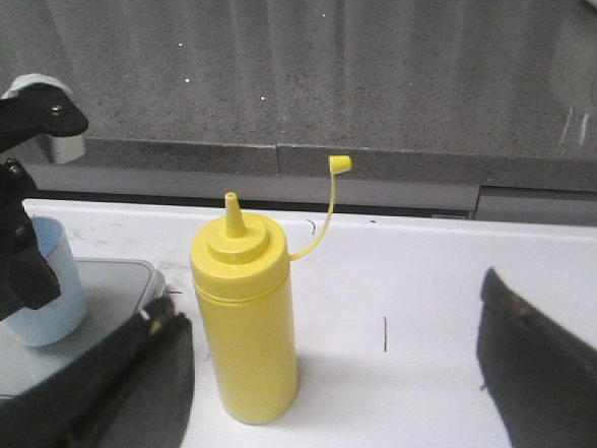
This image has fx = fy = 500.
Prompt: Where is the bottle left-right relative to the gripper fingers, and how far? Round it.
Response: Left by 5 cm.

Prompt: Give the depth of the bottle relative to the camera. Round it.
Response: Approximately 29 cm.

